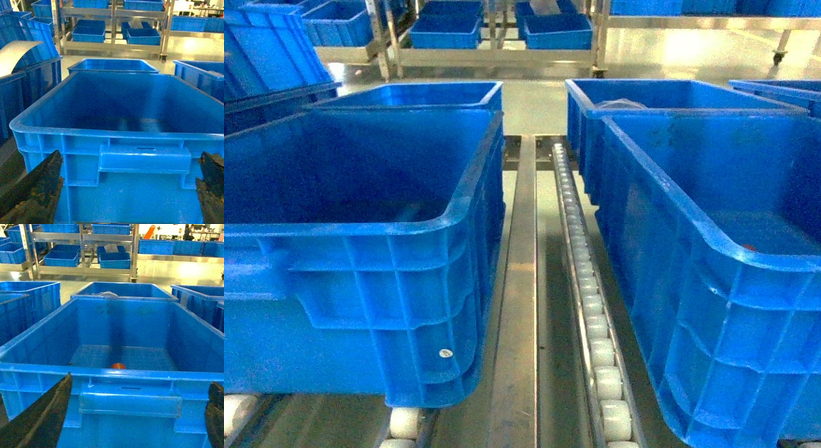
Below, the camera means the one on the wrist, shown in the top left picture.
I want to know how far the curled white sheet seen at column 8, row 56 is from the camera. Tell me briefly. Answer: Around 21.2 inches.
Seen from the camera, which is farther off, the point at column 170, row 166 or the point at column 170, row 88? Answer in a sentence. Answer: The point at column 170, row 88 is deeper.
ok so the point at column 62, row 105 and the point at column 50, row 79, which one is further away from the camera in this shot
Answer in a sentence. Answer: The point at column 50, row 79 is the farther one.
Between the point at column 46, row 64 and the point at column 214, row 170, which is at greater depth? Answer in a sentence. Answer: That would be the point at column 46, row 64.
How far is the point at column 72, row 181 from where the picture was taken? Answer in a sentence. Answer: The point at column 72, row 181 sits about 9.3 inches away.
